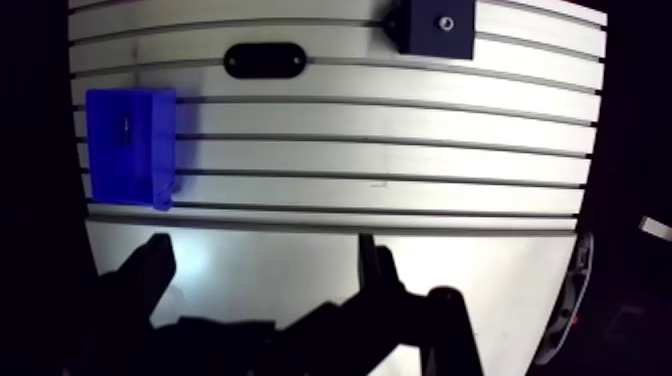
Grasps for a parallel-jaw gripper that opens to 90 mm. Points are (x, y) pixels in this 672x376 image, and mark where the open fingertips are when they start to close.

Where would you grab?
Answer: [[148, 163], [177, 176]]

